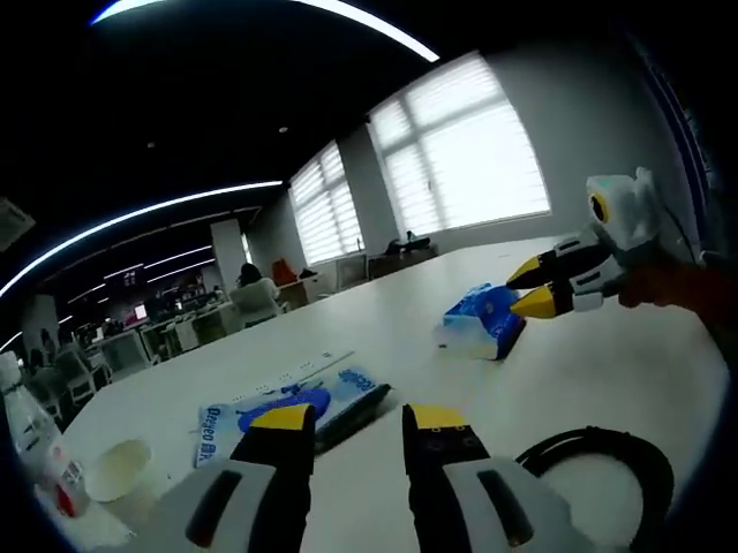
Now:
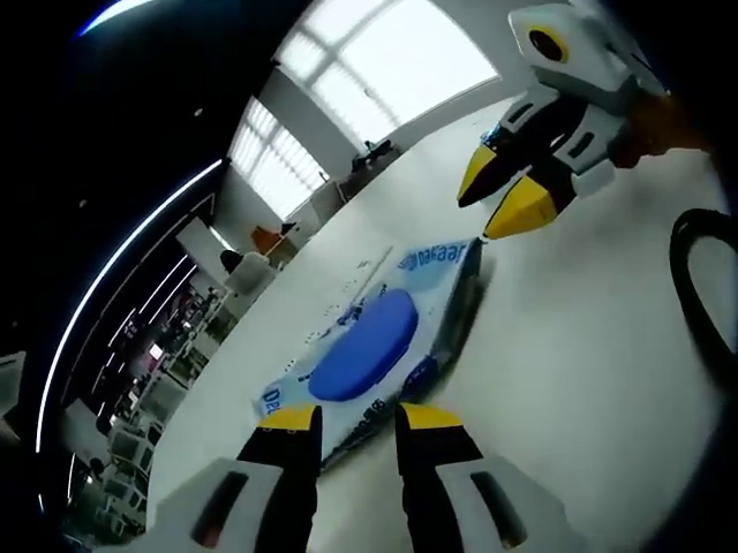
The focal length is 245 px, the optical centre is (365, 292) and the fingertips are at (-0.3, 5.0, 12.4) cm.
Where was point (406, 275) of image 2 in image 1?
[338, 383]
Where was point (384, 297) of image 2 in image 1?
[315, 391]
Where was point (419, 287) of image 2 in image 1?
[339, 396]
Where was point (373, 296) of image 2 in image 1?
[310, 385]
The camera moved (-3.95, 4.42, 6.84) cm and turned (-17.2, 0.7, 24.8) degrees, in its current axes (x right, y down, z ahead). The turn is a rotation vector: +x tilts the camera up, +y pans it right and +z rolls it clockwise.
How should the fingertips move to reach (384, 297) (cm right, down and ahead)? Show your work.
In image 1: (315, 391)
Lens distortion: small
With the camera's turn undone = (315, 391) rotated by (17.2, -0.7, -24.8) degrees = (344, 326)
Parallax in x = 344 - 384 = -40 px
Pixels from centre = 344 - 365 = -21 px
Depth = (focal length * move right - pixels from centre * move ahead) / parallax = (245 * (-3.95) - (-21) * 6.84) / (-40) = (-967.75 - (-143.64)) / (-40) = -824.11 / (-40) = 20.6 cm
Right of the camera = (x - centre x) * depth / focal length = (384 - 365) * 20.6 / 245 = 1.6 cm
Down from the camera = (y - centre y) * depth / focal length = (297 - 292) * 20.6 / 245 = 0.4 cm
From the fingertips = (right, down, depth) - fingertips = (1.6, 0.4, 20.6) - (-0.3, 5.0, 12.4) = (1.9, -4.6, 8.2) cm
If I closed now, would that point be between the fingertips? no
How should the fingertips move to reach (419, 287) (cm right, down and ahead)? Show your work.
In image 1: (339, 396)
Lens distortion: small
With the camera's turn undone = (339, 396) rotated by (17.2, -0.7, -24.8) degrees = (366, 321)
Parallax in x = 366 - 419 = -53 px
Pixels from centre = 366 - 365 = 1 px
Depth = (focal length * move right - pixels from centre * move ahead) / parallax = (245 * (-3.95) - 1 * 6.84) / (-53) = (-967.75 - 6.84) / (-53) = -974.59 / (-53) = 18.4 cm
Right of the camera = (x - centre x) * depth / focal length = (419 - 365) * 18.4 / 245 = 4.1 cm
Down from the camera = (y - centre y) * depth / focal length = (287 - 292) * 18.4 / 245 = -0.4 cm
From the fingertips = (right, down, depth) - fingertips = (4.1, -0.4, 18.4) - (-0.3, 5.0, 12.4) = (4.4, -5.4, 6.0) cm
If I closed now, would that point be between the fingertips? no
